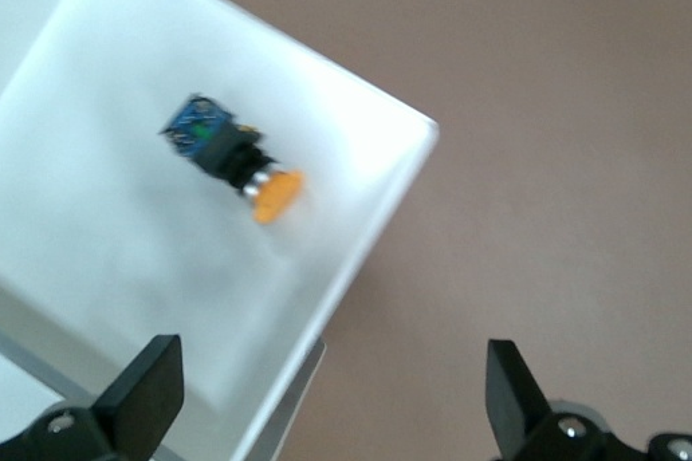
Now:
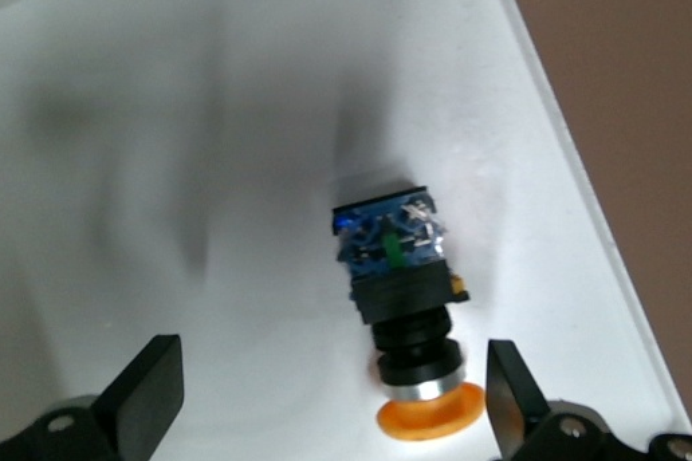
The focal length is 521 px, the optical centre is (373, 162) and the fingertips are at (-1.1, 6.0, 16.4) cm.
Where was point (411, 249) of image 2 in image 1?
[213, 128]
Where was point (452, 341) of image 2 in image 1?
[264, 155]
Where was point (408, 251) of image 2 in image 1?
[211, 129]
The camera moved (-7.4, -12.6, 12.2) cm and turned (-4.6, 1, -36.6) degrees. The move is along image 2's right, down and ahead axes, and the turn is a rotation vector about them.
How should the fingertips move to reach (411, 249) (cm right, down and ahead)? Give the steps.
Same point in image 1: (213, 128)
Lens distortion: small
Corrected for the turn = (213, 128) rotated by (4.6, -1, 36.6) degrees = (267, -6)
Shift in y = -6 − 249 = -255 px
Pixels from centre = -6 − 162 = -168 px
Depth = (focal length × move down − pixels from centre × move ahead) ÷ shift = (521 × (-12.6) − (-168) × 12.2) ÷ (-255) = (-6564.6 − (-2049.6)) ÷ (-255) = -4515 ÷ (-255) = 17.7 cm
Right of the camera = (x − centre x) × depth ÷ focal length = (411 − 373) × 17.7 ÷ 521 = 1.3 cm
Down from the camera = (y − centre y) × depth ÷ focal length = (249 − 162) × 17.7 ÷ 521 = 3.0 cm
From the fingertips = (right, down, depth) − fingertips = (1.3, 3.0, 17.7) − (-1.1, 6.0, 16.4) = (2.4, -3.0, 1.3) cm
Between the fingers? no
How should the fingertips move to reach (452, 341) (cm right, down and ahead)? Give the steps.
Same point in image 1: (264, 155)
Lens distortion: small
Corrected for the turn = (264, 155) rotated by (4.6, -1, 36.6) degrees = (293, 48)
Shift in y = 48 − 341 = -293 px
Pixels from centre = 48 − 162 = -114 px
Depth = (focal length × move down − pixels from centre × move ahead) ÷ shift = (521 × (-12.6) − (-114) × 12.2) ÷ (-293) = (-6564.6 − (-1390.8)) ÷ (-293) = -5173.8 ÷ (-293) = 17.7 cm
Right of the camera = (x − centre x) × depth ÷ focal length = (452 − 373) × 17.7 ÷ 521 = 2.7 cm
Down from the camera = (y − centre y) × depth ÷ focal length = (341 − 162) × 17.7 ÷ 521 = 6.1 cm
From the fingertips = (right, down, depth) − fingertips = (2.7, 6.1, 17.7) − (-1.1, 6.0, 16.4) = (3.8, 0.1, 1.3) cm
Between the fingers? maybe
